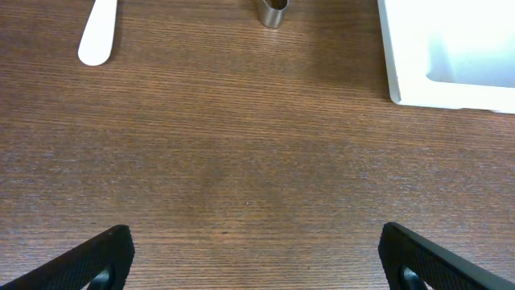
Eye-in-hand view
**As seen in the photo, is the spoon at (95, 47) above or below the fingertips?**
above

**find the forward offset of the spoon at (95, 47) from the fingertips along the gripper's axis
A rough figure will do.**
13 centimeters

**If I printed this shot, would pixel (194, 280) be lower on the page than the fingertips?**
yes

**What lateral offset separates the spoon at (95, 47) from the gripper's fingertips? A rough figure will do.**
left: 12 centimeters

